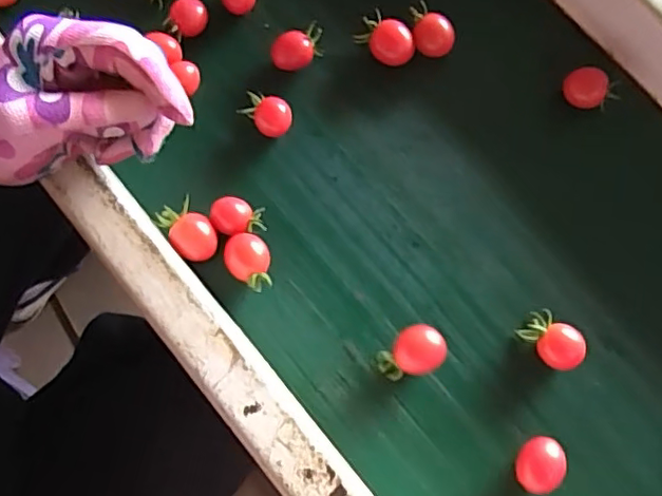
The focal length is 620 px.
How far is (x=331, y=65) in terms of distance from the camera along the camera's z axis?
0.421 meters

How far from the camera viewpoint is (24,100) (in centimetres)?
27.3

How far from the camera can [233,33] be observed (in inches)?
16.76

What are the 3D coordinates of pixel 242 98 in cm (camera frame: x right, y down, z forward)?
(-5.9, -10.0, 41.5)

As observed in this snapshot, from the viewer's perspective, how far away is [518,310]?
39.2 centimetres

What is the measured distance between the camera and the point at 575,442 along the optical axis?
376 millimetres

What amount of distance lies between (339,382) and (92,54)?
0.228 m

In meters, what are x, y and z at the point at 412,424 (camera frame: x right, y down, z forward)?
(0.048, 0.106, 0.375)

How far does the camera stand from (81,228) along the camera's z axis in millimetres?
342

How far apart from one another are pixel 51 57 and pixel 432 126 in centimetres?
23.9

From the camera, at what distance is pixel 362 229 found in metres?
0.403

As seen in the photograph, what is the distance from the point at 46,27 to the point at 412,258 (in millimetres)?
242

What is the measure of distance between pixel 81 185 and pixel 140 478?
0.251 m

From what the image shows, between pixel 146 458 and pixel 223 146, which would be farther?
pixel 146 458

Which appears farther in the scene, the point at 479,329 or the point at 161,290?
the point at 479,329

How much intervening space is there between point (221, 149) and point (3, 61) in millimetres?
155

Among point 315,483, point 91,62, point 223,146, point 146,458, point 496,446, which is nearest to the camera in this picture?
point 91,62

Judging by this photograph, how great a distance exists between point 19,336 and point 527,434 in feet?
2.420

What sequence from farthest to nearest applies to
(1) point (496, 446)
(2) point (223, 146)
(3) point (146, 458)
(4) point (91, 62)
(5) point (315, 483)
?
(3) point (146, 458)
(2) point (223, 146)
(1) point (496, 446)
(5) point (315, 483)
(4) point (91, 62)

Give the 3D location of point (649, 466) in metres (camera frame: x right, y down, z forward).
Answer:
(0.188, 0.130, 0.378)

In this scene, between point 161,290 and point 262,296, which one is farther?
point 262,296

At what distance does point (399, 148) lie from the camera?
0.412 meters

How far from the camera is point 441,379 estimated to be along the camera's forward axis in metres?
0.382
